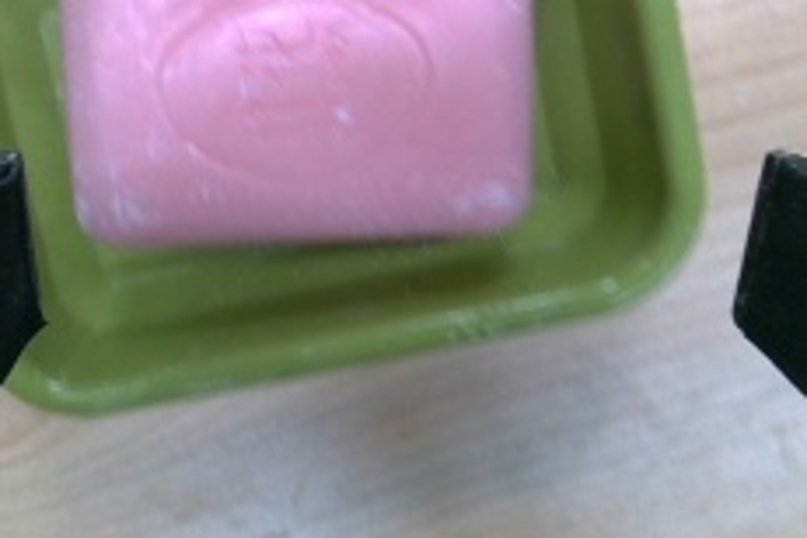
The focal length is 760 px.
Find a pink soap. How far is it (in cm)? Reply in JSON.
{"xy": [298, 75], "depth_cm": 11.7}
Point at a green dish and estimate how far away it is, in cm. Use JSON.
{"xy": [616, 103], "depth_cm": 13.5}
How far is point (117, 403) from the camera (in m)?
0.14
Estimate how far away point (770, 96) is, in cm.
15.9
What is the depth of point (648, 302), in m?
0.16
